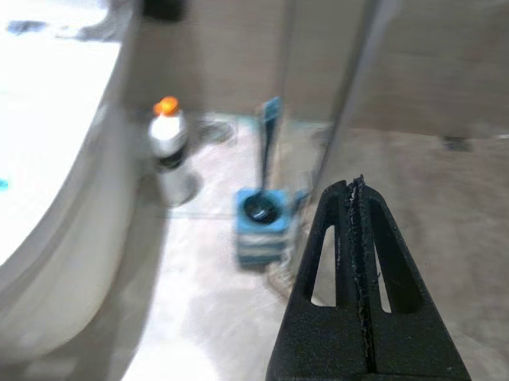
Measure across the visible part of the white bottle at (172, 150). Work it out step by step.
True size ≈ 5.6 cm
Opposite edges: (153, 153), (185, 149)
Size in pixels = √((185 - 153)² + (153 - 149)²) = 32 px
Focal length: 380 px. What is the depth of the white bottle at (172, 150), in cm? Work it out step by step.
Depth = focal length × true size / size in pixels = 380 × 5.6 / 32 = 66.5 cm
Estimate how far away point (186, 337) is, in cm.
69.0
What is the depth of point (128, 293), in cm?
71.4
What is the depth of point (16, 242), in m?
0.37
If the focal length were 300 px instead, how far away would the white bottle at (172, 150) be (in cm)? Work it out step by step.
Depth = focal length × true size / size in pixels = 300 × 5.6 / 32 = 52.5 cm
